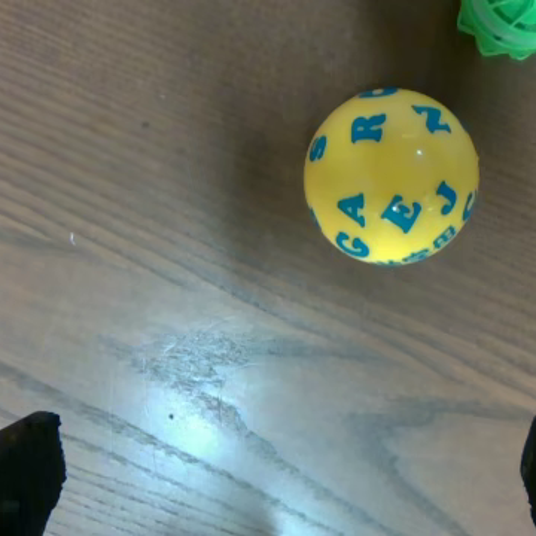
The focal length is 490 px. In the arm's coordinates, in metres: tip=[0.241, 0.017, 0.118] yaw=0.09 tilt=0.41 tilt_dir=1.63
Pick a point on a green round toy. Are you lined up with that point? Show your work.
Green round toy: at (515, 27)
Where the gripper would land: (280, 328)
Error right in the image ≈ 0.093 m
Error up in the image ≈ 0.127 m
Image right, in the arm's axes = (cos(yaw), sin(yaw)) = (cos(0.09), sin(0.09)) = (0.996, 0.090)
Image up, in the arm's axes = (-sin(yaw), cos(yaw)) = (-0.090, 0.996)
Move = error right × image right + error up × image up = 0.093 × (0.996, 0.090) + 0.127 × (-0.090, 0.996) = (0.081, 0.135) m
Target = tip + move = (0.241, 0.017) + (0.081, 0.135) = (0.322, 0.152) m
Length of the move = √(0.081² + 0.135²) = 0.157 m
Lined up (within 0.02 m)? 0.157 ≥ 0.02, so no
